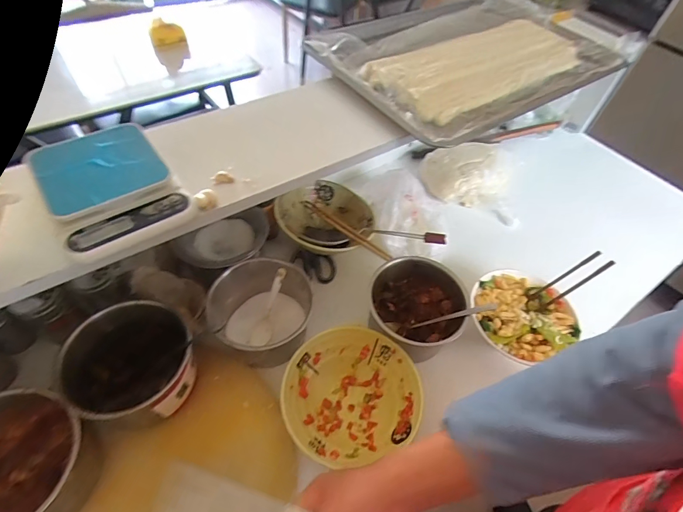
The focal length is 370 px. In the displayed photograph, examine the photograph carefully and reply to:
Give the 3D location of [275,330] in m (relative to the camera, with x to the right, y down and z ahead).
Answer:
(-0.109, 0.121, 0.611)

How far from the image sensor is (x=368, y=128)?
2.018 ft

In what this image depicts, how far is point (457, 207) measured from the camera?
0.823 metres

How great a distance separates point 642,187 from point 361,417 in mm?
911

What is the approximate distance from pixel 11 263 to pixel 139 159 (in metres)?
0.169

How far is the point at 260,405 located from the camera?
1.765 ft

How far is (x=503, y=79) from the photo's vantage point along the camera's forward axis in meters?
0.667

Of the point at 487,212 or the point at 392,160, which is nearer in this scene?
the point at 487,212

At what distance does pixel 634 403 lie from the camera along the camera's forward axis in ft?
0.888

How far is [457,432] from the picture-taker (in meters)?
0.333

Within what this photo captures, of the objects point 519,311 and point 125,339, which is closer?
point 125,339

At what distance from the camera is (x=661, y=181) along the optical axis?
936mm

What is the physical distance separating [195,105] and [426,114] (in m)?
1.204

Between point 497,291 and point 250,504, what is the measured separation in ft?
1.535

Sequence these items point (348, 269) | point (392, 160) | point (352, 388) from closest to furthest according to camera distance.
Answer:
point (352, 388)
point (348, 269)
point (392, 160)

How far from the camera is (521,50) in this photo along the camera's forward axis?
0.714m

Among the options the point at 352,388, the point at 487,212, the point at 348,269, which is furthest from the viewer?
the point at 487,212

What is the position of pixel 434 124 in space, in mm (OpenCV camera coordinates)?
(146, -206, 585)

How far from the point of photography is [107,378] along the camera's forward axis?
1.578 feet

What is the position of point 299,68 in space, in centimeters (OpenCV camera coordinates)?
(-26.2, -115.4, 230.0)

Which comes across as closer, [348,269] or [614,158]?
[348,269]

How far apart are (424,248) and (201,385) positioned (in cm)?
44.8

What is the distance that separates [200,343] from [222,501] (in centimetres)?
22.0
